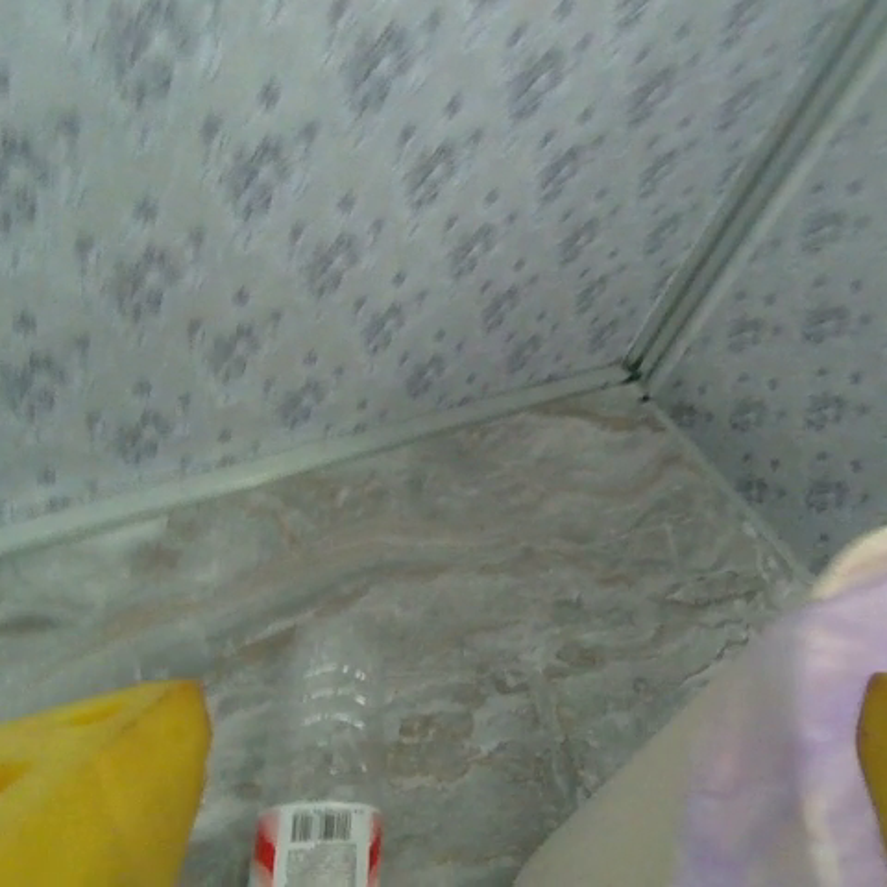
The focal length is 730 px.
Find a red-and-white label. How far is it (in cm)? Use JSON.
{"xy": [311, 845], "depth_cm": 34.0}
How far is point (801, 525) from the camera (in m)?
0.764
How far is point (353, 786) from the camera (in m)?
0.423
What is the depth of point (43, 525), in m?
0.458
